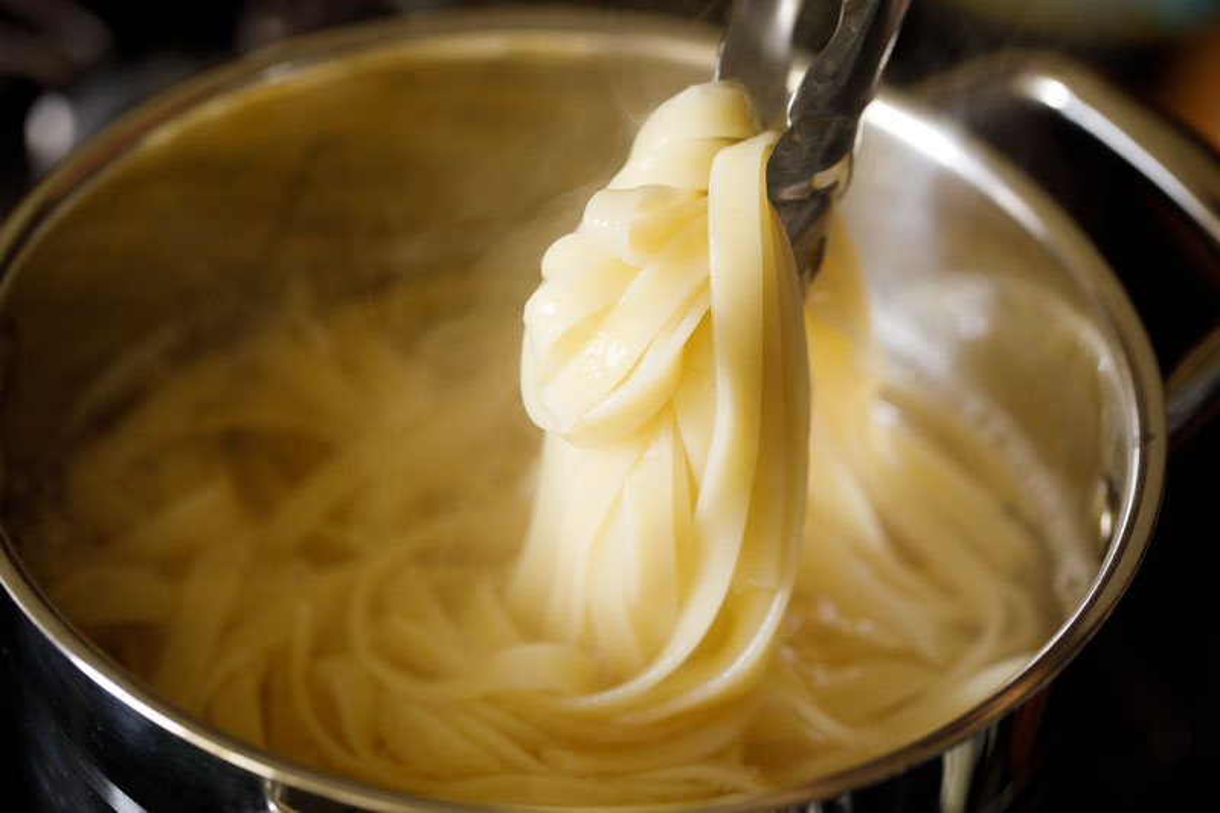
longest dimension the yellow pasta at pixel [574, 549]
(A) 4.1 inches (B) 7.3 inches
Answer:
(B) 7.3 inches
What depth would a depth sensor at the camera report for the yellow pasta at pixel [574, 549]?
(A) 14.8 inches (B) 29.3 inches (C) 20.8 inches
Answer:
(A) 14.8 inches
